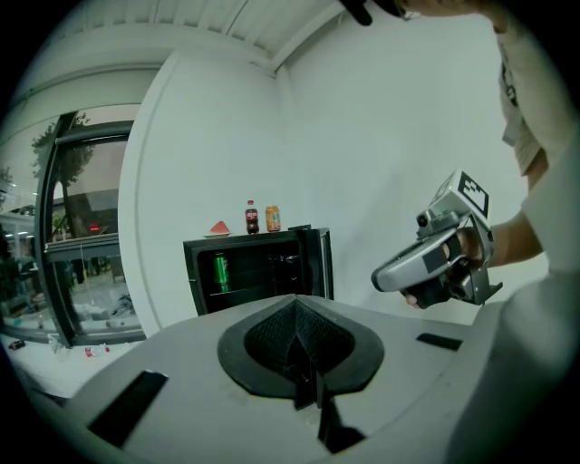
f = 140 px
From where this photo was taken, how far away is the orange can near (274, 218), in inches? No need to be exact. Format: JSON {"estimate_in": 23}
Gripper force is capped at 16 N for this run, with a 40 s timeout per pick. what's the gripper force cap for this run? 16 N
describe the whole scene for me A wide fisheye view shows a white-walled room with a small open black fridge in the middle and tall dark-framed windows on the left. A few drinks and a plate with something red sit on and in the fridge. On the right, a person's arm holds a grey handheld device with a black and white marker on it.
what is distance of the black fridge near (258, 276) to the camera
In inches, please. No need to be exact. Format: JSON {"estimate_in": 24}
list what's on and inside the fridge A plate with a red wedge-shaped item, a dark bottle with a red label and an orange can are on top, and a green can is inside.
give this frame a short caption Open mini fridge in a white room
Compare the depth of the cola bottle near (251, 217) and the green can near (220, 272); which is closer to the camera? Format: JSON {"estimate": "green can"}
